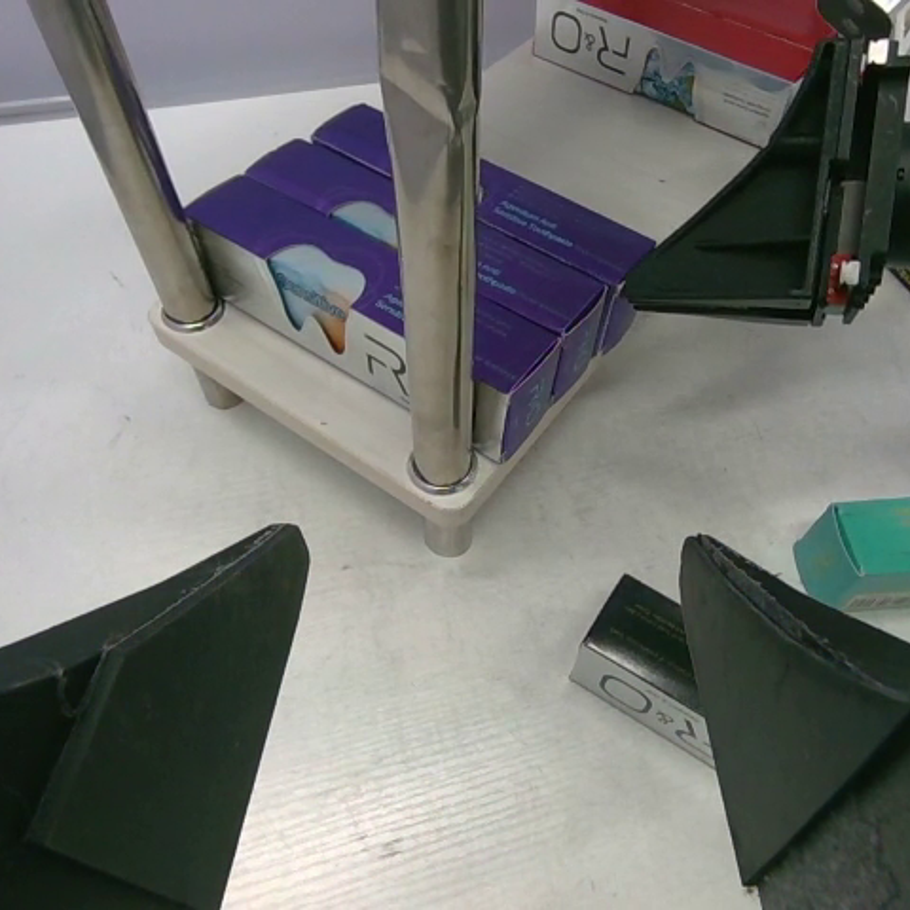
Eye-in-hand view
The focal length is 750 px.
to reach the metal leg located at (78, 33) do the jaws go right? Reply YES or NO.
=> NO
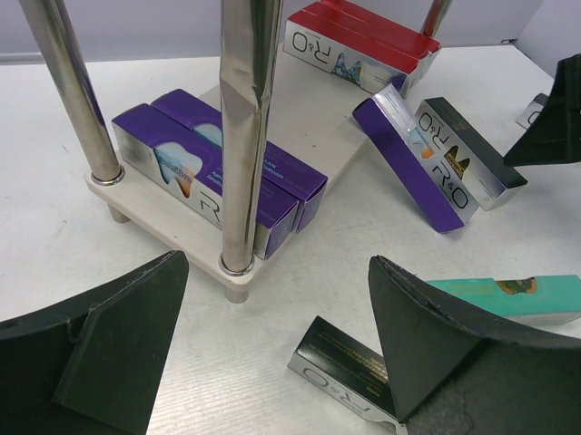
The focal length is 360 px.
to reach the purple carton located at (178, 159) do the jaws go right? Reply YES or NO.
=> NO
